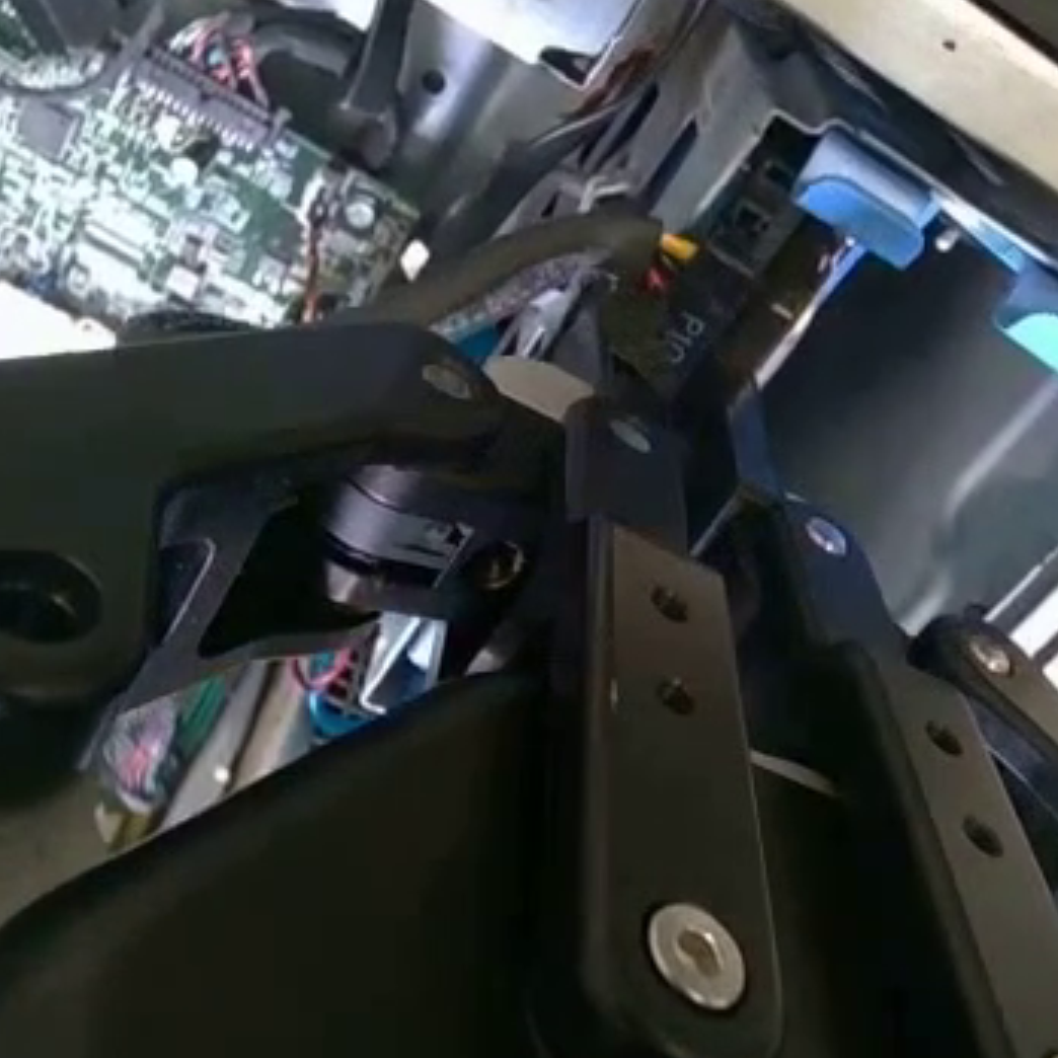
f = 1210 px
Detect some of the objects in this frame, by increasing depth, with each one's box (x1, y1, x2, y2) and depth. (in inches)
- blue plastic latch: [797, 131, 939, 271], 5.6 in
- black cable: [237, 9, 362, 76], 10.4 in

